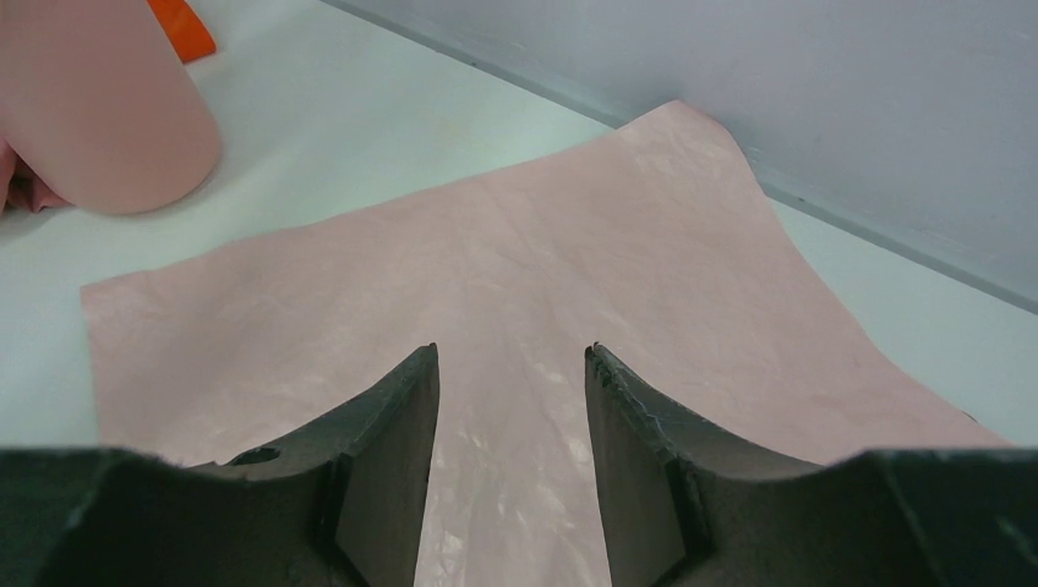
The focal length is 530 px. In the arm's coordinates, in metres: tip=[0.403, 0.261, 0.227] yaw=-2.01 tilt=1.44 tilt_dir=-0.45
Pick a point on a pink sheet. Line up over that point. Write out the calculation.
Pink sheet: pixel (615, 243)
Going straight down, the gripper lands at: (474, 500)
Gap right in the image ≈ 0.108 m
Gap up in the image ≈ 0.203 m
Image right, in the arm's axes = (cos(yaw), sin(yaw)) = (cos(-2.01), sin(-2.01)) = (-0.425, -0.905)
Image up, in the arm's axes = (-sin(yaw), cos(yaw)) = (0.905, -0.425)
Move = gap right × image right + gap up × image up = 0.108 × (-0.425, -0.905) + 0.203 × (0.905, -0.425) = (0.138, -0.184) m
Goal = tip + move = (0.403, 0.261) + (0.138, -0.184) = (0.541, 0.077) m
Length of the move = √(0.138² + (-0.184)²) = 0.230 m
Lined up before moving (within 0.02 m)? 0.230 ≥ 0.02, so no
